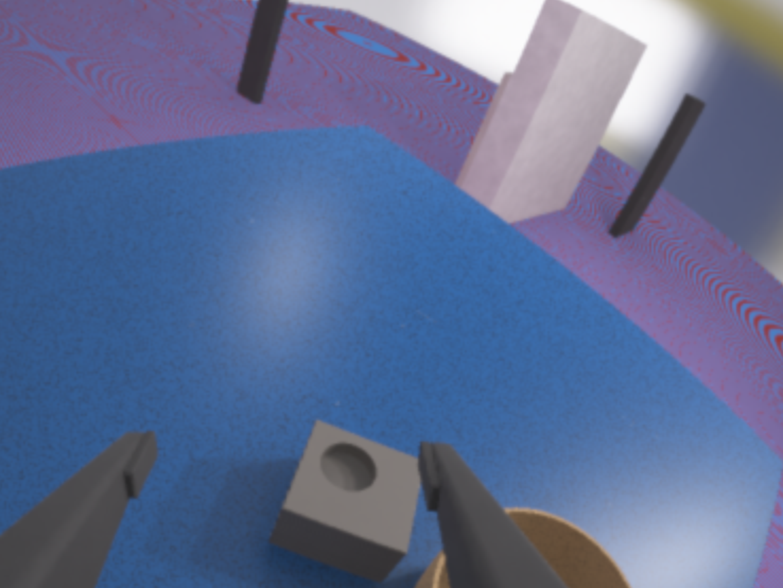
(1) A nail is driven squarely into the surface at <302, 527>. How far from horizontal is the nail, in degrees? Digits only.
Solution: 1
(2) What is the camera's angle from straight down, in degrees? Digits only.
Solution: 57
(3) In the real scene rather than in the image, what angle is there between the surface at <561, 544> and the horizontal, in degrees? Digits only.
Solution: 88
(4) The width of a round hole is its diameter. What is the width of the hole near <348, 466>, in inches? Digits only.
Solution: 1.2
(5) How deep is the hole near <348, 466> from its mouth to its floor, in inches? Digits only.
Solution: 0.3
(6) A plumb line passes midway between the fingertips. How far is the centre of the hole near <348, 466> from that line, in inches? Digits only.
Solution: 4.0
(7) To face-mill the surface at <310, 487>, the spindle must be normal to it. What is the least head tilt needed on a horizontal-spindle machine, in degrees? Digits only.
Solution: 90
